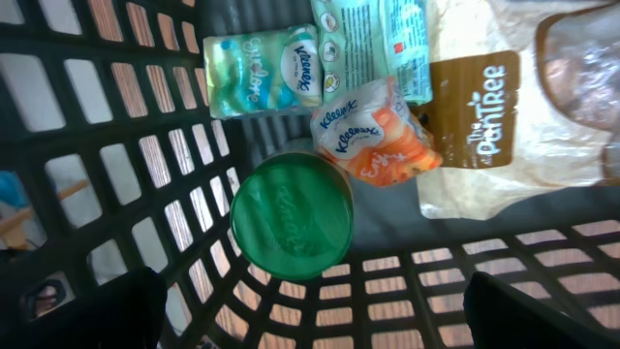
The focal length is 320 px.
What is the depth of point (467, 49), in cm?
19.0
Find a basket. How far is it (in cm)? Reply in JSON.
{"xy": [128, 151], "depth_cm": 14.2}
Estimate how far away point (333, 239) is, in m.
0.166
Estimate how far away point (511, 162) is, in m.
0.192
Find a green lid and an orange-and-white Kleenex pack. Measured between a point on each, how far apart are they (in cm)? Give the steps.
Green lid: pixel (292, 211), depth ~ 16.6 cm
Orange-and-white Kleenex pack: pixel (371, 137), depth ~ 17.3 cm
Difference in the image plane ~ 5.9 cm
Depth difference = 17.3 - 16.6 = 0.7 cm
Distance = sqrt(difference in the image plane**2 + depth difference**2) = sqrt(5.9**2 + 0.7**2) = 5.9 cm
